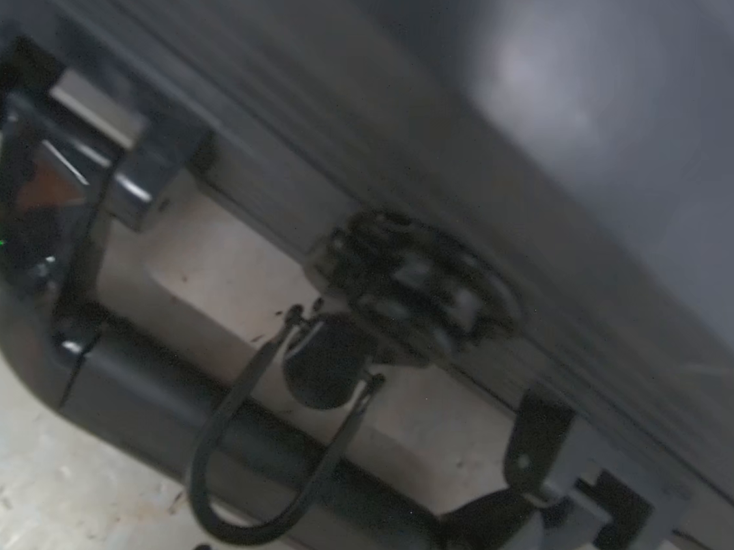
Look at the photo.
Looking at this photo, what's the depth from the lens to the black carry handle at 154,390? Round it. 9 centimeters
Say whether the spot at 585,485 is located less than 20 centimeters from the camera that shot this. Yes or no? yes
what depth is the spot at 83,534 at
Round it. 10 centimeters
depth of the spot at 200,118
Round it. 6 centimeters
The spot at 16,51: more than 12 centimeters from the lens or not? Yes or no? no
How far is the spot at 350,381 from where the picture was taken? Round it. 10 centimeters
